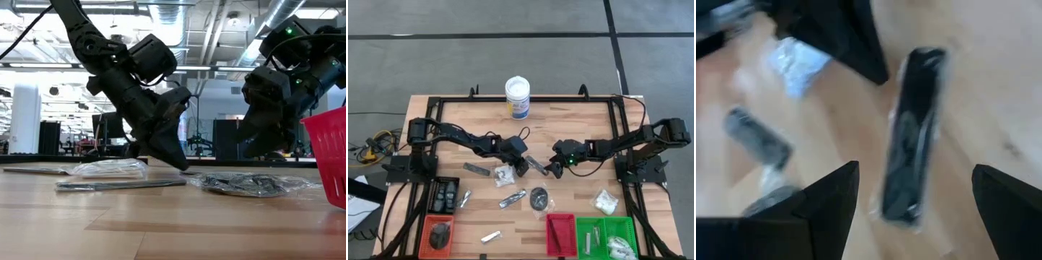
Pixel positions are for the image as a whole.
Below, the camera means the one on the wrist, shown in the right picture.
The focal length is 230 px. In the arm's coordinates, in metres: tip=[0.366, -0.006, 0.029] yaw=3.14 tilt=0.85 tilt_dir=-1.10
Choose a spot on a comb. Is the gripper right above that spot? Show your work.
Comb: at (912, 130)
Going straight down, the gripper lands at: (942, 183)
Offset right in the image ≈ -0.018 m
Offset up in the image ≈ 0.038 m
Image right, in the arm's axes = (cos(yaw), sin(yaw)) = (cos(3.14), sin(3.14)) = (-1.000, 0.002)
Image up, in the arm's axes = (-sin(yaw), cos(yaw)) = (-0.002, -1.000)
Move = offset right × image right + offset up × image up = -0.018 × (-1.000, 0.002) + 0.038 × (-0.002, -1.000) = (0.018, -0.038) m
New position = tip + move = (0.366, -0.006) + (0.018, -0.038) = (0.384, -0.044) m
Distance to move = √(0.018² + (-0.038)²) = 0.042 m
Lined up (within 0.02 m)? 0.042 ≥ 0.02, so no
